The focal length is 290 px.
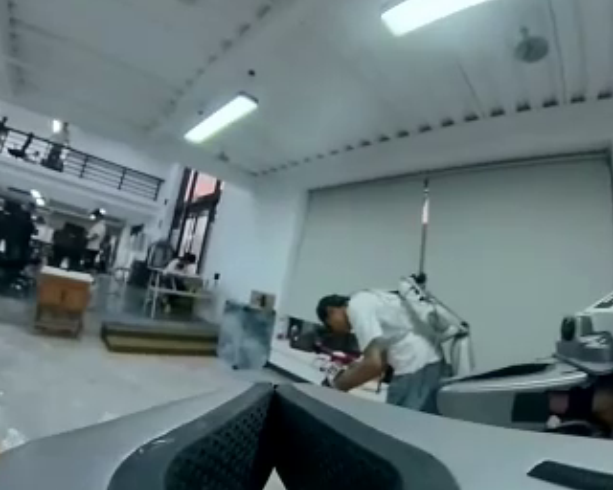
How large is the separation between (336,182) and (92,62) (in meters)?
3.02

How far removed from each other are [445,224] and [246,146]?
2574 millimetres

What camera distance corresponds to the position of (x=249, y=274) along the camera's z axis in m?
4.30

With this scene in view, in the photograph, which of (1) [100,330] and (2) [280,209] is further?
(2) [280,209]

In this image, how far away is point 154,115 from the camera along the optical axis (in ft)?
9.82

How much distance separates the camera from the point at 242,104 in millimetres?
2161

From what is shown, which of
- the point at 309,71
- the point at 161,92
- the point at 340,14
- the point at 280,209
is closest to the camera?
the point at 340,14

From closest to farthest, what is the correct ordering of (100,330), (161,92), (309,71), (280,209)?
(309,71) < (161,92) < (100,330) < (280,209)

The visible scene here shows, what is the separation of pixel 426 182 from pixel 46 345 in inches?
170.75

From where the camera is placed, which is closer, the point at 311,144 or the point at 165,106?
the point at 165,106

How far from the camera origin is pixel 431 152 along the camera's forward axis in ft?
8.86

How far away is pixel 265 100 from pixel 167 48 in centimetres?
102.4

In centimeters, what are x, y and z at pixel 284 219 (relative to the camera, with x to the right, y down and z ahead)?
(-30.3, -36.4, 404.3)

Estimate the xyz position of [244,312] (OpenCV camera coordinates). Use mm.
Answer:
(-742, 832, 3406)

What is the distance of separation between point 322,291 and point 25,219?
4.07 metres

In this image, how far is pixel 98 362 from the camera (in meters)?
2.31

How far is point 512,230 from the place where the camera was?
2358 mm

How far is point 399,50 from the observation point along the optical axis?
182.5cm

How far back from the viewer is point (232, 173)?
4336 millimetres

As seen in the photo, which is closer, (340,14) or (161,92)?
(340,14)

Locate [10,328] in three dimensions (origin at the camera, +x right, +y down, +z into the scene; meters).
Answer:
(-3.208, 0.953, 2.163)

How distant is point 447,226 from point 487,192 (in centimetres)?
50.1

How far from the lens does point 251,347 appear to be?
3.47m
